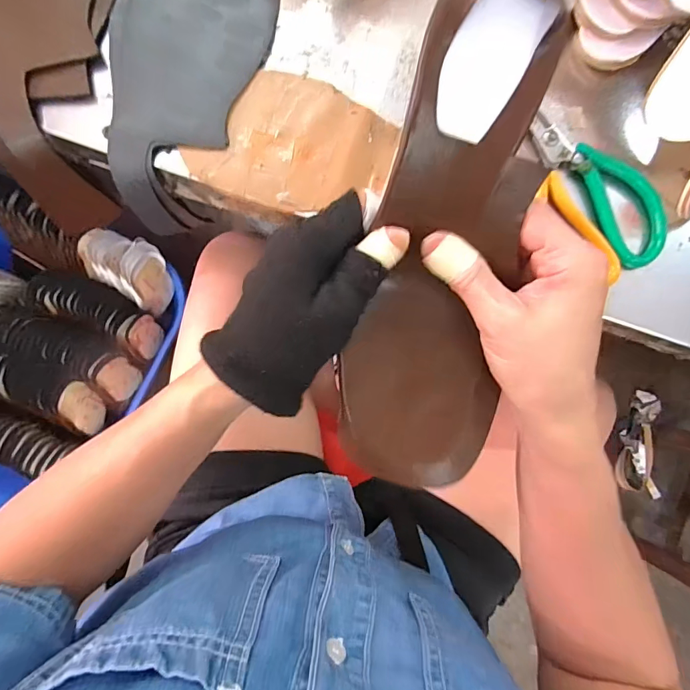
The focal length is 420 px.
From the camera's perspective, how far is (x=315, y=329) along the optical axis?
203 millimetres

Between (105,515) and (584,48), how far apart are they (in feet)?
1.549

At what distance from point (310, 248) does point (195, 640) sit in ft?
0.582

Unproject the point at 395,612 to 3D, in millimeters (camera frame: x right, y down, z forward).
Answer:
(28, 146, 228)

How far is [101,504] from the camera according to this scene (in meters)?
0.236

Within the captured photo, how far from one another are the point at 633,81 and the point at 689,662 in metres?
1.439

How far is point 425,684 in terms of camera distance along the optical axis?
0.622 ft

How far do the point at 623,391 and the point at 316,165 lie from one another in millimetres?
1043

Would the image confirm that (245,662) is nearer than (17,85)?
Yes

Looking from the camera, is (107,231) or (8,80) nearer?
(8,80)

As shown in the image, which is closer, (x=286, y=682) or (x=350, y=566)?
(x=286, y=682)

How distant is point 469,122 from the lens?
175mm

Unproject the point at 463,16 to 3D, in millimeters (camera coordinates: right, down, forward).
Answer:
(45, -123, 154)

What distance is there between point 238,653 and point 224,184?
0.294 meters

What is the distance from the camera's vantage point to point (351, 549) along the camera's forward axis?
27.9 centimetres

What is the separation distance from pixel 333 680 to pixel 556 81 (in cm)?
44.0

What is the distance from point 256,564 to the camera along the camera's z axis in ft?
0.816

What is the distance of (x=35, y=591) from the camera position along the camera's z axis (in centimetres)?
22.7

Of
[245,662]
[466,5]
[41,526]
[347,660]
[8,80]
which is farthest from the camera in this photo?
[8,80]

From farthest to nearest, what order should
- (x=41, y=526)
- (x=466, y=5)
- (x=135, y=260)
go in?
1. (x=135, y=260)
2. (x=41, y=526)
3. (x=466, y=5)

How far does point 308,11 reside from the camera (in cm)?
33.1

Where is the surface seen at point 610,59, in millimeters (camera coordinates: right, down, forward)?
(209, -225, 320)

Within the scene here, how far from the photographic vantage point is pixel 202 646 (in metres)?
0.175
